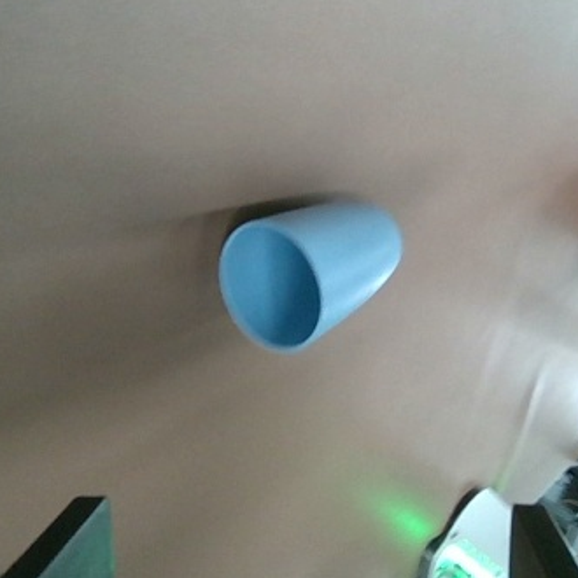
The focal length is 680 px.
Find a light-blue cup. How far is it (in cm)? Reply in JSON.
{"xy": [338, 263], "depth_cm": 38.6}
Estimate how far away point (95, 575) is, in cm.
14.5
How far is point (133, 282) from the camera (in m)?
0.364
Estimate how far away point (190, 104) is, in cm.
34.7
